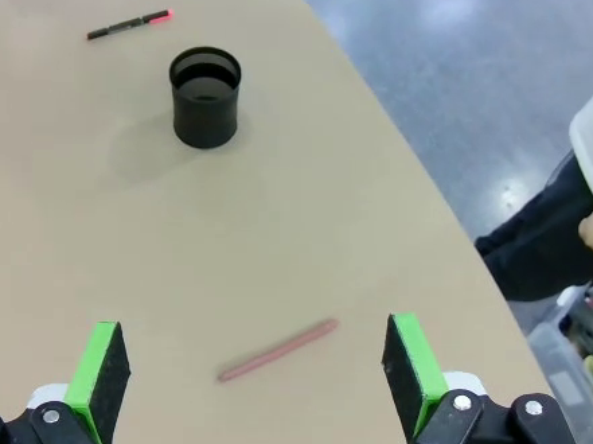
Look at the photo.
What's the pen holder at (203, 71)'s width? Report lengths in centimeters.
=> 7.0cm
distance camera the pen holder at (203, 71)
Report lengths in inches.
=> 22.4in
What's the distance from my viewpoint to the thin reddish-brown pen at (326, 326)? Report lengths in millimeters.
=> 514mm
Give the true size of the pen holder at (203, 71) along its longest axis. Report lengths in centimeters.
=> 12.3cm
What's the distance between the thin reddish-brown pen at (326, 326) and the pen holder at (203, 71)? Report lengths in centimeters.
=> 32.4cm
